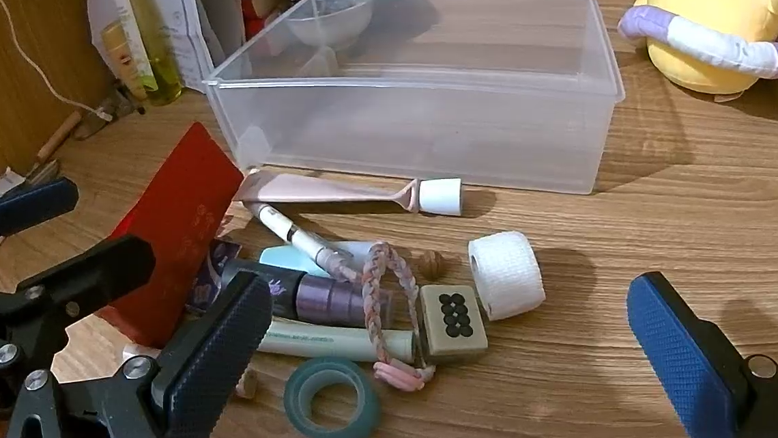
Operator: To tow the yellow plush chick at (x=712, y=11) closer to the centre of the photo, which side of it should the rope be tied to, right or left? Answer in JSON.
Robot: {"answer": "left"}
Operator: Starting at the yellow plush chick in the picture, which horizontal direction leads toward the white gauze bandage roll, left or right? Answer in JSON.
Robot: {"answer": "left"}
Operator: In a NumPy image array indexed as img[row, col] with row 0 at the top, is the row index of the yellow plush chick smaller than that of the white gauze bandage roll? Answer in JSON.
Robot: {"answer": "yes"}
